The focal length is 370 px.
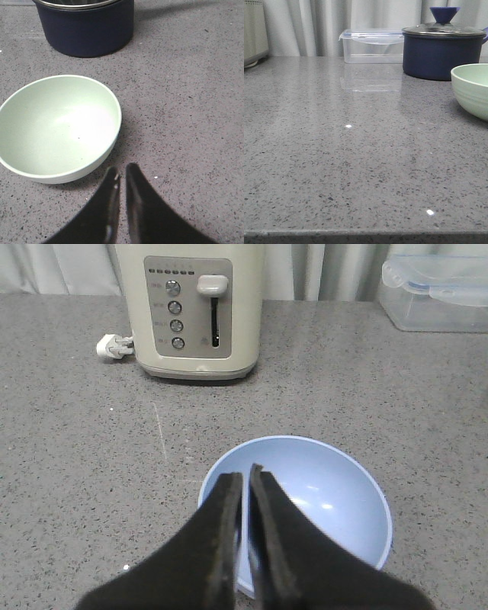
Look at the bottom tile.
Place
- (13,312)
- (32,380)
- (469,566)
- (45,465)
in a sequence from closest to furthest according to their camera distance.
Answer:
(469,566) → (45,465) → (32,380) → (13,312)

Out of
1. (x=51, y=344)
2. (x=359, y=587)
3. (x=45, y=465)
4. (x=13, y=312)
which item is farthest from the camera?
(x=13, y=312)

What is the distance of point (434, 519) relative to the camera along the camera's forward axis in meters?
0.323

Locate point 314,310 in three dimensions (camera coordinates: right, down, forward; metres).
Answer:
(0.115, -0.166, 0.623)

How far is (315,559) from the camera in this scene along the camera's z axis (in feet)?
0.222

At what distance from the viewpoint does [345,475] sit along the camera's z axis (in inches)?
11.86

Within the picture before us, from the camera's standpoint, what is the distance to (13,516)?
31.2 centimetres

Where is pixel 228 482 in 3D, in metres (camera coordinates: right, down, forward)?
(-0.005, 0.020, 0.106)

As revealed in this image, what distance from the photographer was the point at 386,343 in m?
0.545

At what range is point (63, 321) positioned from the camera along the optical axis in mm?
566

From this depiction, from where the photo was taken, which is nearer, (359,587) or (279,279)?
(359,587)

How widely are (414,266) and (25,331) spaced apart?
0.582 m

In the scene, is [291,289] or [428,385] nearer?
[428,385]

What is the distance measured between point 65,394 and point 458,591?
1.394 feet

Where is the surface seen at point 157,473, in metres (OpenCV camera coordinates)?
(-0.081, 0.060, 0.351)

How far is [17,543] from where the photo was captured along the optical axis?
0.295m

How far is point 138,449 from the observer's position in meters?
0.373

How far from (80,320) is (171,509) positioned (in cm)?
38.0

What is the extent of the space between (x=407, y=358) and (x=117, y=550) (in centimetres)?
42.9

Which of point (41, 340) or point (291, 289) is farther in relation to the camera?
point (291, 289)

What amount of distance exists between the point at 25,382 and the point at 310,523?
46.0 cm

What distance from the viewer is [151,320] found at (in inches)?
15.47

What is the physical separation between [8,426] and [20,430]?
0.016 m
